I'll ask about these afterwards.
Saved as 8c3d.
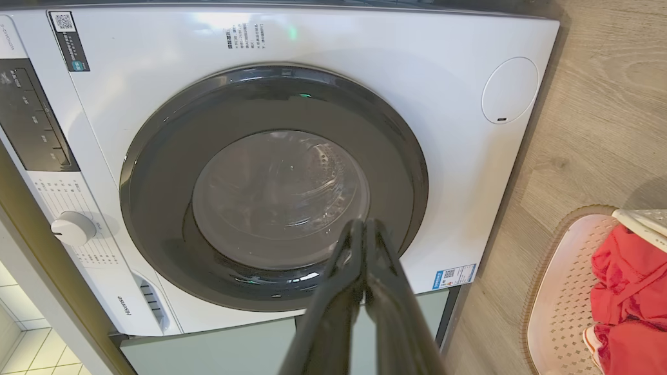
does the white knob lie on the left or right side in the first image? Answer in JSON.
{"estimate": "left"}

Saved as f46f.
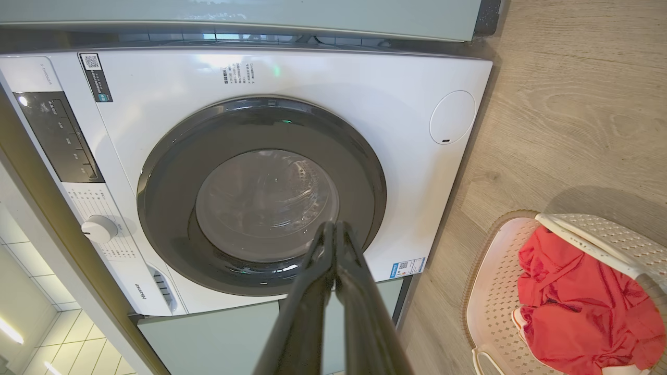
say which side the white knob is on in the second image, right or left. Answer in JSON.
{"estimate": "left"}

